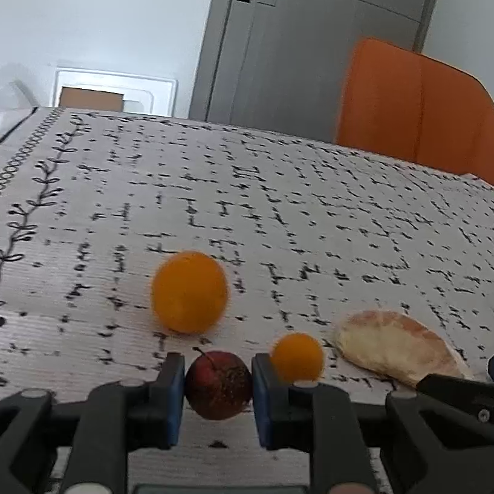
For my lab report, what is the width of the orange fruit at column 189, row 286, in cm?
3.6 centimetres
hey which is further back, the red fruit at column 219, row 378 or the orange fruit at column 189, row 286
the orange fruit
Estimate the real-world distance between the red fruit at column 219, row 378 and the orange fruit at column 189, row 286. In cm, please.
7.6 centimetres
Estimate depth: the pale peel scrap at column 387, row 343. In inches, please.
8.6 inches
